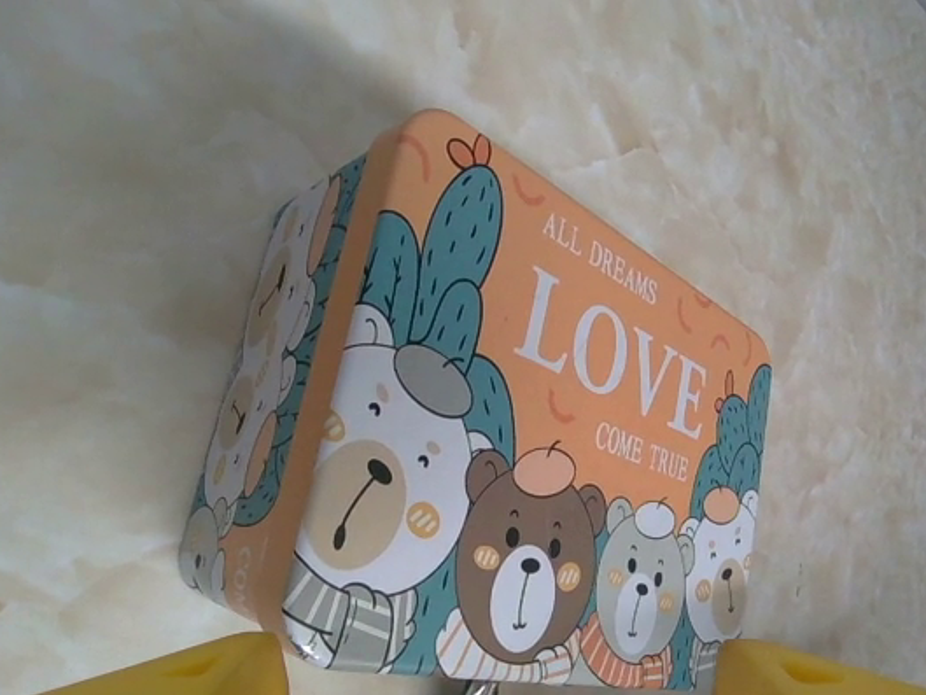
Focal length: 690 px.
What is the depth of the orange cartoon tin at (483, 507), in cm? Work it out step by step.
Physical size ≈ 12.7 cm
Opposite edges: (435, 672), (573, 202)
Size in pixels = √((573 − 435)² + (672 − 202)²) = 490 px
Depth = focal length × physical size / size in pixels = 690 × 12.7 / 490 = 17.9 cm
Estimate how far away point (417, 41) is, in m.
0.246
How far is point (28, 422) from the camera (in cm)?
16.7
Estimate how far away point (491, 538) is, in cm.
16.7
